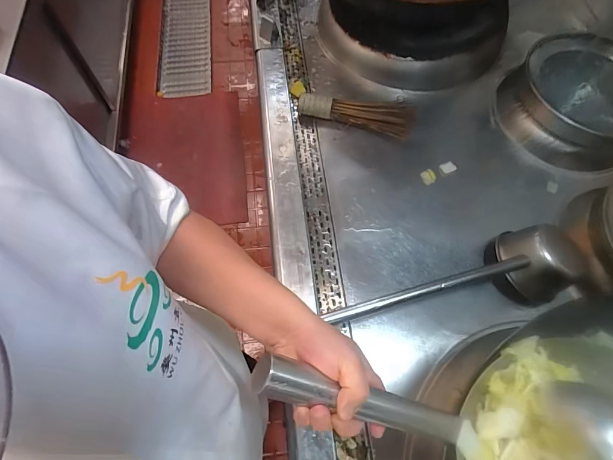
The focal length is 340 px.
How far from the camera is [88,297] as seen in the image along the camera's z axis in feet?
0.641

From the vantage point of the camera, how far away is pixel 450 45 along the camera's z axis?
2.956ft

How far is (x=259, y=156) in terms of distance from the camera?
1.756 meters

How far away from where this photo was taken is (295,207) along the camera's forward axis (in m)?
0.724

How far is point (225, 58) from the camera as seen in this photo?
2060mm

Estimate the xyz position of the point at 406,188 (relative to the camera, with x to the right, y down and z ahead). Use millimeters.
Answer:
(241, -100, 817)

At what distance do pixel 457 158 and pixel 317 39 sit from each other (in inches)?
22.22

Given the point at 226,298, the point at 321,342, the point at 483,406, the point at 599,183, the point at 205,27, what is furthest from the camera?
the point at 205,27

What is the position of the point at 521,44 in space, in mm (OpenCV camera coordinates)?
(629, -543, 995)

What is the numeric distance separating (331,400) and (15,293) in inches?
9.87

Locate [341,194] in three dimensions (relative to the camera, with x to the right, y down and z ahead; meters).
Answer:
(0.082, -0.085, 0.808)

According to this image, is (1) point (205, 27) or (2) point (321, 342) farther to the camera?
(1) point (205, 27)

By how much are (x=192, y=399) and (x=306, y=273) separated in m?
0.420

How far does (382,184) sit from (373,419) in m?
0.582

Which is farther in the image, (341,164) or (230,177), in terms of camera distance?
(230,177)

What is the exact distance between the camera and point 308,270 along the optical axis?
0.672 meters

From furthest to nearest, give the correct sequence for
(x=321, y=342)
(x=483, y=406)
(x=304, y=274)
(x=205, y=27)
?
(x=205, y=27) → (x=304, y=274) → (x=483, y=406) → (x=321, y=342)

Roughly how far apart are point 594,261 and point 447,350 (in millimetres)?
334

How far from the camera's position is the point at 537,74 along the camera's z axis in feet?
2.757

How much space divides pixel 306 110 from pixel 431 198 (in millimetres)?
390

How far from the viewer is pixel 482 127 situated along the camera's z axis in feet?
2.942

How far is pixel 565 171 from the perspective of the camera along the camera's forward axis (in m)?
0.832

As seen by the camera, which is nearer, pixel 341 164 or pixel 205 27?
pixel 341 164
